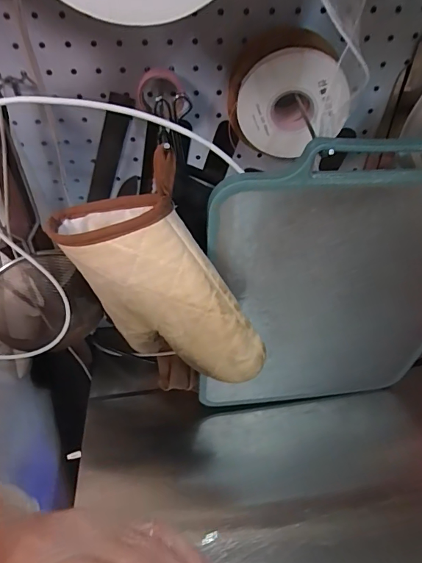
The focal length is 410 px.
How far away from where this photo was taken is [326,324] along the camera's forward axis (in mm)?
459

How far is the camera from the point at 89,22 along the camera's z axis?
0.386m

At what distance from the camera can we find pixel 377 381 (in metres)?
0.577

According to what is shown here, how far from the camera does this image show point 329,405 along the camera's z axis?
0.605 metres

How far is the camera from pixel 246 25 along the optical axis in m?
0.404

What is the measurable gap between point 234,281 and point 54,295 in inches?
9.86

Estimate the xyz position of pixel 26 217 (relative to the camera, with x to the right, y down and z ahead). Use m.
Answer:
(-0.189, -0.065, 0.424)

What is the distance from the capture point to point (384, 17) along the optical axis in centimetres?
40.7

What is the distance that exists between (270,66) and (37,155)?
28.5cm

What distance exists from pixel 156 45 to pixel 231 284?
24.9 centimetres

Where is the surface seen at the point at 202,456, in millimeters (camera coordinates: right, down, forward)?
(-13, 270, 640)

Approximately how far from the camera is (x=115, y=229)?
0.317 metres

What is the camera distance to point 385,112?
0.480 metres

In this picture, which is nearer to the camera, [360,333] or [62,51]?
[62,51]

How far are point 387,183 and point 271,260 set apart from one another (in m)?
0.114

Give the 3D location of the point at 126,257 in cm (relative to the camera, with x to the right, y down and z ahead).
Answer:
(-6.7, -1.9, 32.9)

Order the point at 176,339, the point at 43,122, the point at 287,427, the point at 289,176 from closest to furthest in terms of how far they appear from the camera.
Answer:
the point at 289,176
the point at 176,339
the point at 43,122
the point at 287,427

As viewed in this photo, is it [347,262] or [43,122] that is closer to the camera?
[347,262]

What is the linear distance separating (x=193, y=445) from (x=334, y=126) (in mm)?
490

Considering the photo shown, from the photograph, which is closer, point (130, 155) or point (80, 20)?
point (80, 20)

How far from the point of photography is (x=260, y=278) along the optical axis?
0.390 metres

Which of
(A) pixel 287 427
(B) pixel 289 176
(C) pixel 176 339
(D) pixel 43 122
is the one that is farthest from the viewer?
(A) pixel 287 427

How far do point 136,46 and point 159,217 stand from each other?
21.0 centimetres
